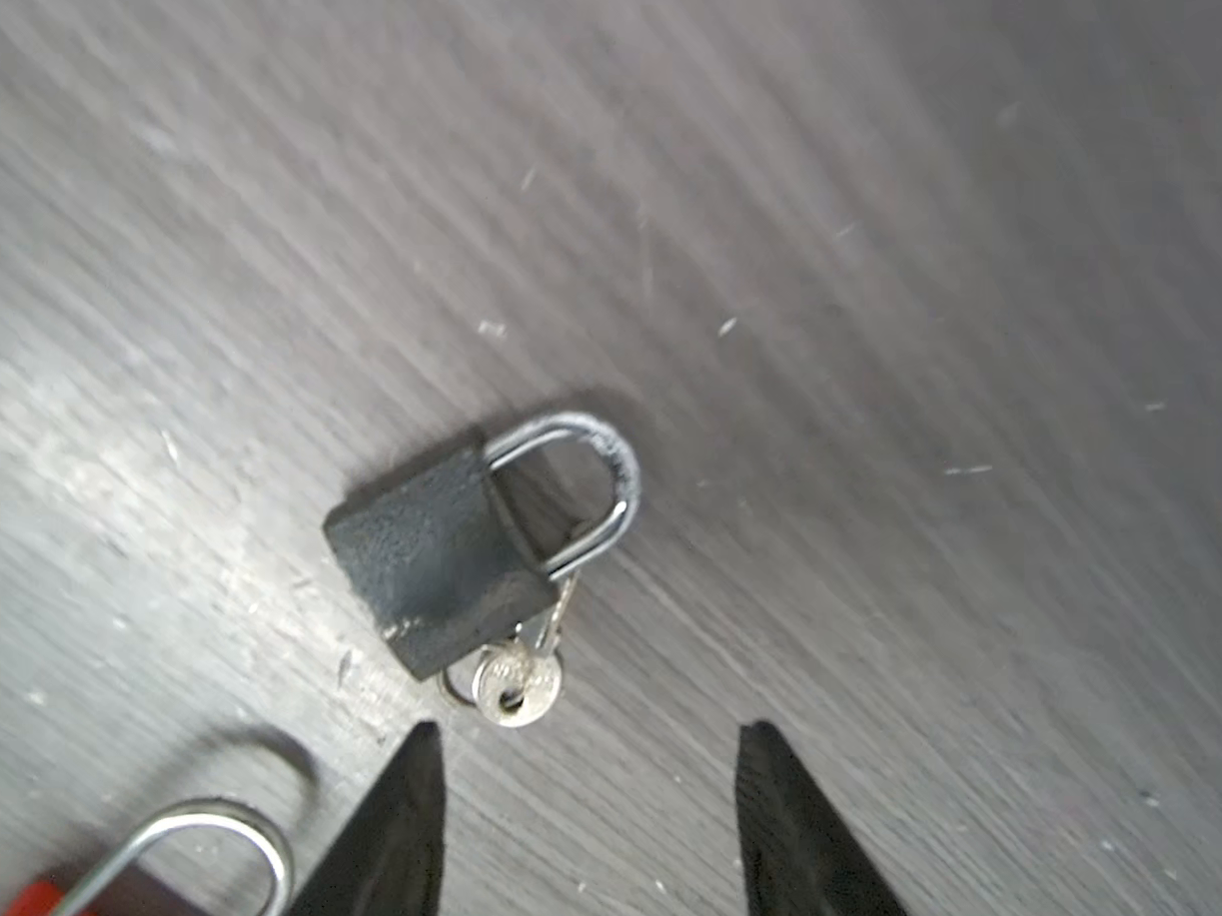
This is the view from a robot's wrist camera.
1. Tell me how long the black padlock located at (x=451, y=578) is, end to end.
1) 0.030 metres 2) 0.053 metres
2
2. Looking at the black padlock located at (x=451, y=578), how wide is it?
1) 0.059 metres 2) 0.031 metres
2
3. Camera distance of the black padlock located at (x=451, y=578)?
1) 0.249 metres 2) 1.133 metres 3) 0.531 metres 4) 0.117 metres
4
